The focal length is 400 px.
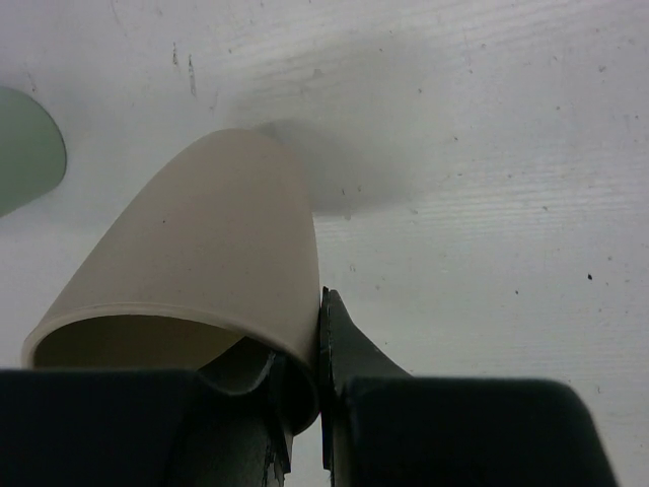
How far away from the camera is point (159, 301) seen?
9.5 centimetres

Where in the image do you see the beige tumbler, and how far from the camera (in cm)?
(203,244), 10.9 cm

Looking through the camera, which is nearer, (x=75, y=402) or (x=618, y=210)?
(x=75, y=402)

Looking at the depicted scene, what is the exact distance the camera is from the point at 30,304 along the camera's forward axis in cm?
28.2

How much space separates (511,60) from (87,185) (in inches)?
9.28

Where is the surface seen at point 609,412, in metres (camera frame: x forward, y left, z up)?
(0.237, -0.169, -0.100)

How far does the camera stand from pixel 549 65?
0.555 feet

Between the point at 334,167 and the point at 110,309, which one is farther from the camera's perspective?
the point at 334,167

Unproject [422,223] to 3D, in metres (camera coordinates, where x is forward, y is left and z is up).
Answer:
(0.208, -0.048, 0.012)

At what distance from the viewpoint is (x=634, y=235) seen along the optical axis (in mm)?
192

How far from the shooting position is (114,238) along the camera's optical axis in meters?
0.113

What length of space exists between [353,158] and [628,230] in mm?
140

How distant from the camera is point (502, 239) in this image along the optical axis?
0.204m

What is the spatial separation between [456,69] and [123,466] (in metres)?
0.188

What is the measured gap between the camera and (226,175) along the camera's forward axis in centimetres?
13.4

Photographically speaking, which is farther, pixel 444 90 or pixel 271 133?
pixel 271 133

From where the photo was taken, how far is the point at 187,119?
0.675ft
